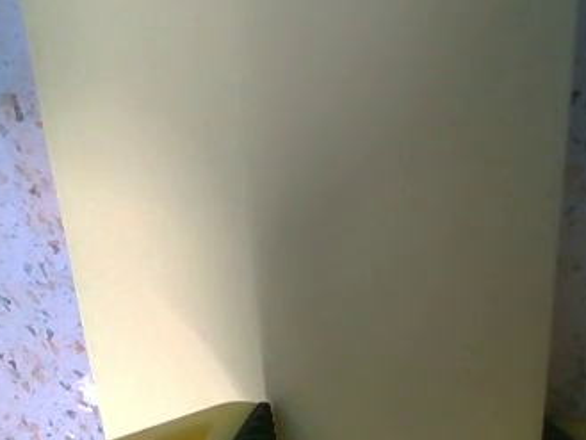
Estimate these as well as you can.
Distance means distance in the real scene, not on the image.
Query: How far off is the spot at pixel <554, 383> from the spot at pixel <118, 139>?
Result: 6.8 centimetres
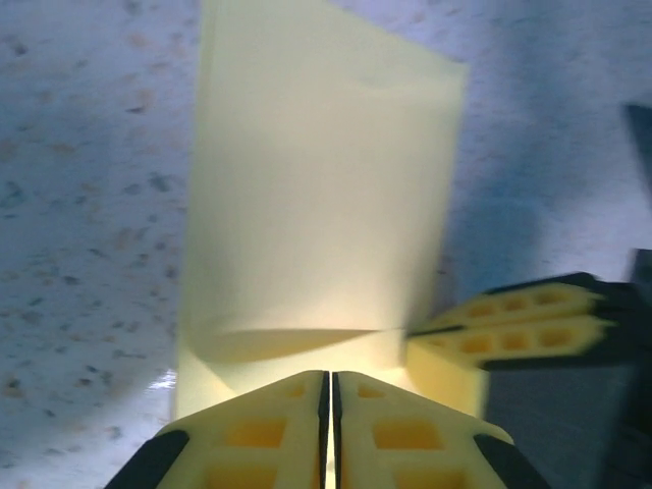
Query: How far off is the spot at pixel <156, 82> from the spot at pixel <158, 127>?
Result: 1.0 centimetres
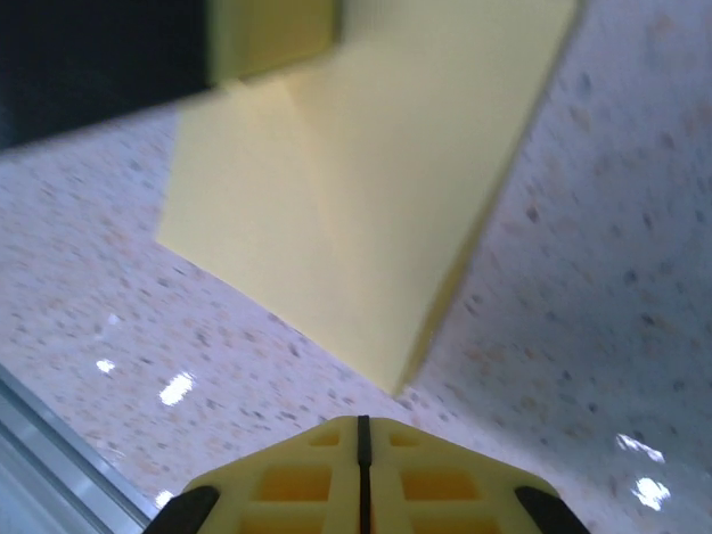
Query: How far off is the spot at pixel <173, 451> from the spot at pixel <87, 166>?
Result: 11.1 centimetres
